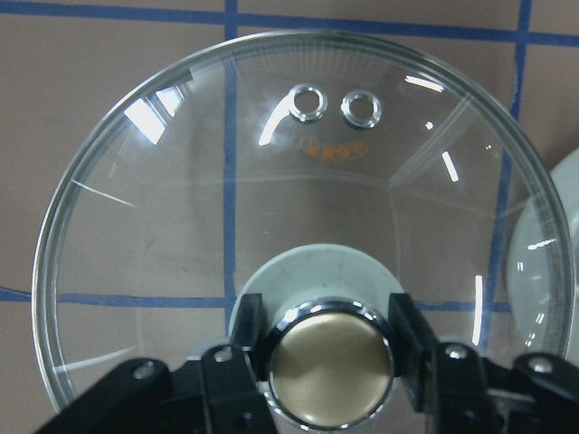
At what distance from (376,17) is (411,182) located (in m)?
0.135

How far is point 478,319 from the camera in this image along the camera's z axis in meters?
0.391

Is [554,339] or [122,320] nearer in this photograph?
[554,339]

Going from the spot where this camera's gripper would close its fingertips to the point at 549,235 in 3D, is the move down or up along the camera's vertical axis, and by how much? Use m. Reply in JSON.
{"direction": "up", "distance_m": 0.029}

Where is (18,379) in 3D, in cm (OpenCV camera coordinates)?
(-25.3, 14.9, 38.2)

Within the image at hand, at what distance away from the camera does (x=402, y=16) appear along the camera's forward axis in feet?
1.115

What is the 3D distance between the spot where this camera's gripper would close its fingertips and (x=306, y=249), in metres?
0.027

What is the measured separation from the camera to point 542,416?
9.3 cm

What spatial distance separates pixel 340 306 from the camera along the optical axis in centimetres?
13.1

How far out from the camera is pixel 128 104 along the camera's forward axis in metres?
0.191

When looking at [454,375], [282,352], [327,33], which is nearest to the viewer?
[454,375]

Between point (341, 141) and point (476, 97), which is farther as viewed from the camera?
point (341, 141)

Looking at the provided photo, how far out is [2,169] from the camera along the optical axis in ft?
1.135

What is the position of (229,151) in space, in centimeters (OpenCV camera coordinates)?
(-5.4, -5.1, 33.8)

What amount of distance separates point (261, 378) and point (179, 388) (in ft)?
0.067

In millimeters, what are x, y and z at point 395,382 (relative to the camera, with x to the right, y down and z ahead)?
(28, 47, 118)

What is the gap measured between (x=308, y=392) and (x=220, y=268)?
246 millimetres

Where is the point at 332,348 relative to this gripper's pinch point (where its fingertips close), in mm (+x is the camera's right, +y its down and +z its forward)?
(0, 2, -29)

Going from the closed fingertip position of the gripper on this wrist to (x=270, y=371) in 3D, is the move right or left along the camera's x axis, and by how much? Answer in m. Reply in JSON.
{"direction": "left", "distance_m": 0.019}

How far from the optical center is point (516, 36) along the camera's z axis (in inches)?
13.67

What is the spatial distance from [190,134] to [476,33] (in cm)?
24.5

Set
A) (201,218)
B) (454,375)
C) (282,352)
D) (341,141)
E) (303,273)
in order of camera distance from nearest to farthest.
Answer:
(454,375) → (282,352) → (303,273) → (341,141) → (201,218)

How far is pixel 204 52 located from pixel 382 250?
0.768 ft

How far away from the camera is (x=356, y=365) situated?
131 mm

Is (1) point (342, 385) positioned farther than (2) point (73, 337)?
No

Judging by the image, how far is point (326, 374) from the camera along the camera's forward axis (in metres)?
0.131

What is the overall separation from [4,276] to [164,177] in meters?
0.170
